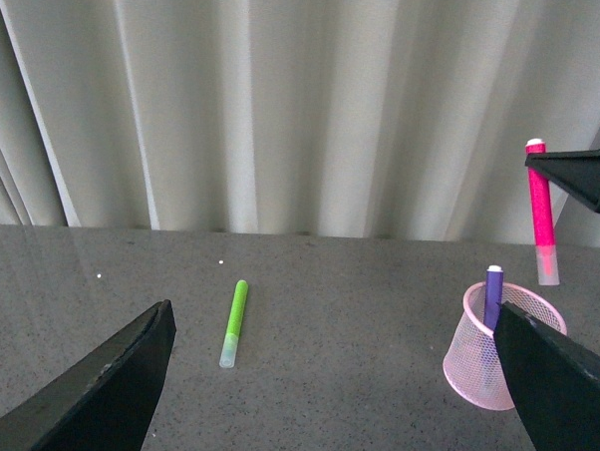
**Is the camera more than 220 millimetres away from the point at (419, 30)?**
yes

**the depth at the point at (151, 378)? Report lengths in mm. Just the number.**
86

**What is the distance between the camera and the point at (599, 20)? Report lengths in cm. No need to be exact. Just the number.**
50

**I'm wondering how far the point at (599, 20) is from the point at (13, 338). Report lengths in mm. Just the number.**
799

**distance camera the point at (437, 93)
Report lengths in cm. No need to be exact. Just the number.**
56

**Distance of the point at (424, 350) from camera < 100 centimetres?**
yes

